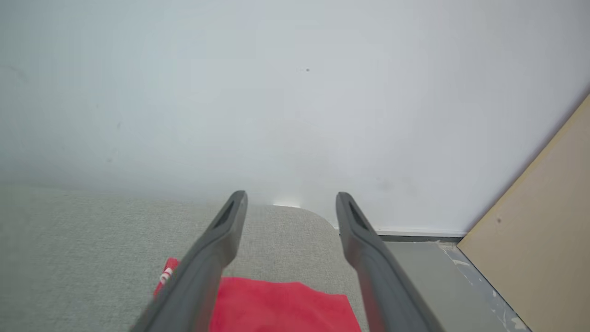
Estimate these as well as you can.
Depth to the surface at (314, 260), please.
33.8 cm
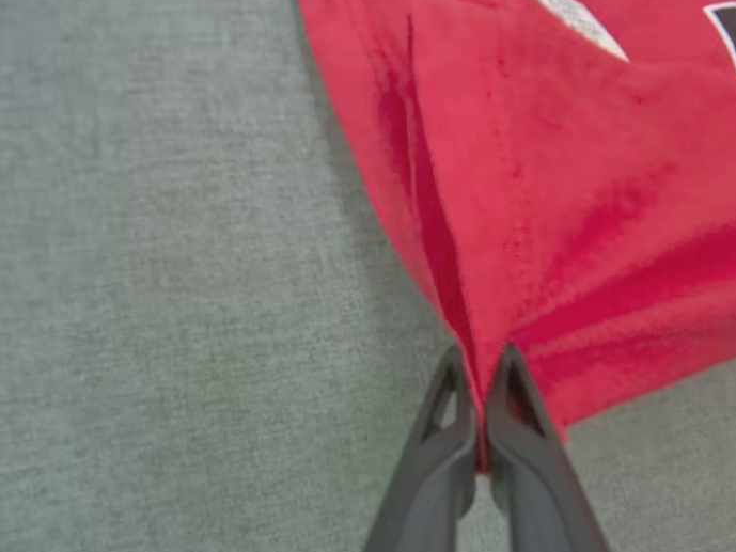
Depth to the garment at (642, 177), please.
14.7 cm
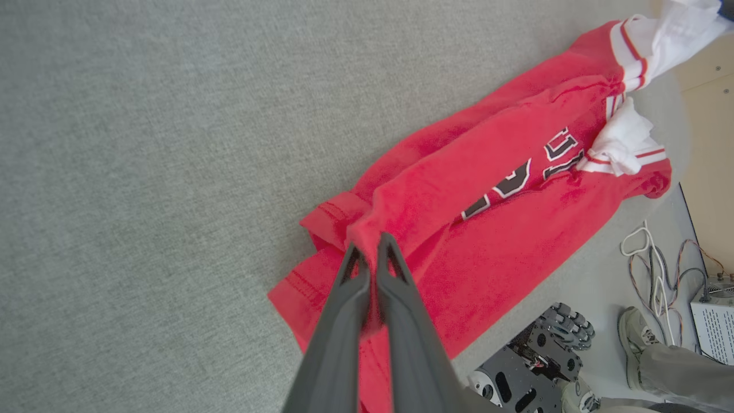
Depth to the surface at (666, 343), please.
83.3 cm
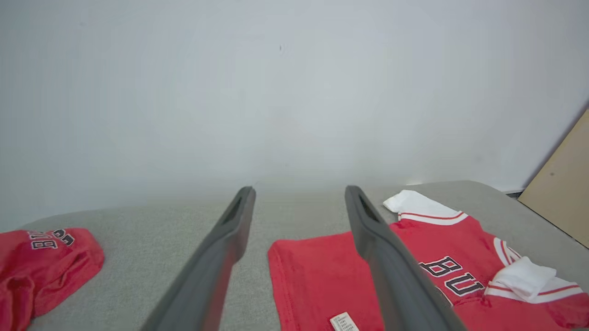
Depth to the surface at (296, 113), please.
61.0 cm
